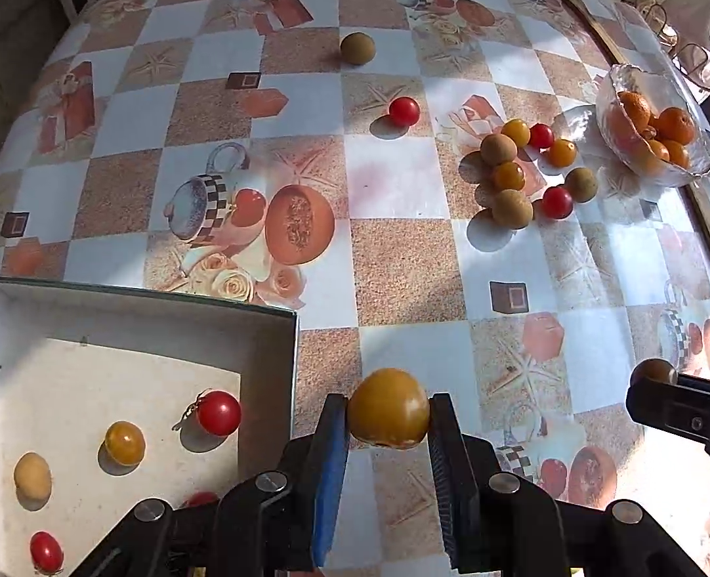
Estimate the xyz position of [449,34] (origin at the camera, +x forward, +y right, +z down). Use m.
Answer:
(0.312, 0.081, -0.234)

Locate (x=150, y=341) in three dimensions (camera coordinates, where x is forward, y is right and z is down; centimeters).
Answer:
(20.6, -11.5, 2.8)

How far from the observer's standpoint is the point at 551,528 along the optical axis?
59 mm

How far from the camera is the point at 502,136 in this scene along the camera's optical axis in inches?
9.85

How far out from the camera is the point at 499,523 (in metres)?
0.069

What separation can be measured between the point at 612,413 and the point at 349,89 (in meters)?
0.294

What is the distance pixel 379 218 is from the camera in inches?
9.60

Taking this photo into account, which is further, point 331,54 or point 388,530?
point 331,54

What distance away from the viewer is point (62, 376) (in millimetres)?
192

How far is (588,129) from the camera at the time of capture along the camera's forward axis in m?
0.294

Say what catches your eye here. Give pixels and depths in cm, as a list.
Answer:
- tan fruit (356, 49): 27.0 cm
- long wooden back scratcher (707, 220): 27.0 cm
- lone red tomato (404, 109): 25.6 cm
- white tray (136, 305): 19.6 cm
- yellow tomato (388, 408): 10.7 cm

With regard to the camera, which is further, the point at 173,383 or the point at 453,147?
the point at 453,147

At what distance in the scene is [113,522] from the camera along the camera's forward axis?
168mm

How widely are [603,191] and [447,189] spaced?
13.8 centimetres

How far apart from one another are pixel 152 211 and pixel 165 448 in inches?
5.67

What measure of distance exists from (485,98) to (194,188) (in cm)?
22.9

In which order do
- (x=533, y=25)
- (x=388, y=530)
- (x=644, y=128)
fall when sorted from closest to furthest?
1. (x=388, y=530)
2. (x=644, y=128)
3. (x=533, y=25)

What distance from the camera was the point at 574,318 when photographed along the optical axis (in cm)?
23.5
